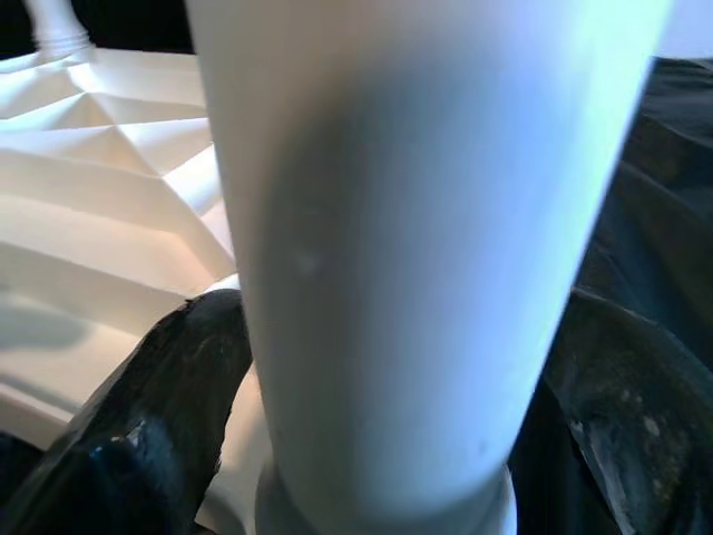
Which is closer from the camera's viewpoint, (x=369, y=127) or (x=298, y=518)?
(x=369, y=127)

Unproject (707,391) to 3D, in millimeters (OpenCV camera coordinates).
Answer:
(47, 17, 59)

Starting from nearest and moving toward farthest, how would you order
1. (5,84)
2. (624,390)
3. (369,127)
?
1. (369,127)
2. (624,390)
3. (5,84)

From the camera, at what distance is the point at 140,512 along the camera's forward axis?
0.060 metres

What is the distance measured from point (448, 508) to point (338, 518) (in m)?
0.016

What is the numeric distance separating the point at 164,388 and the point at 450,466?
41 mm

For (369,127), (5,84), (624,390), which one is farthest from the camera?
(5,84)

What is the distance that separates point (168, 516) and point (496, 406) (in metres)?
0.048

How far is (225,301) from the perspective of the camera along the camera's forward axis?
0.269 feet

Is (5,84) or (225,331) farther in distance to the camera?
(5,84)

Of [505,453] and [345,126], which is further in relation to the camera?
[505,453]

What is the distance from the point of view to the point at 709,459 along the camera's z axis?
0.055 metres

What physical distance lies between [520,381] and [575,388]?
0.060 feet

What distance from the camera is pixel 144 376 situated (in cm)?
6.4

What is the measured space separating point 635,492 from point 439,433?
0.032 metres

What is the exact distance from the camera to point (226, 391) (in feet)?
0.250

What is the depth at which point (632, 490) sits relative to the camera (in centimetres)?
6.3

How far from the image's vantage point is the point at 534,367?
0.067 meters

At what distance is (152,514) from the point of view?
0.061 m

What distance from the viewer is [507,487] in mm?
80

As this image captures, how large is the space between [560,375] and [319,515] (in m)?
0.047

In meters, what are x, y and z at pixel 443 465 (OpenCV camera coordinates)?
(0.012, 0.027, 0.059)

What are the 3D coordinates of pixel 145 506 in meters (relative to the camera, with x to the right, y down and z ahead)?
(-0.029, 0.033, 0.061)
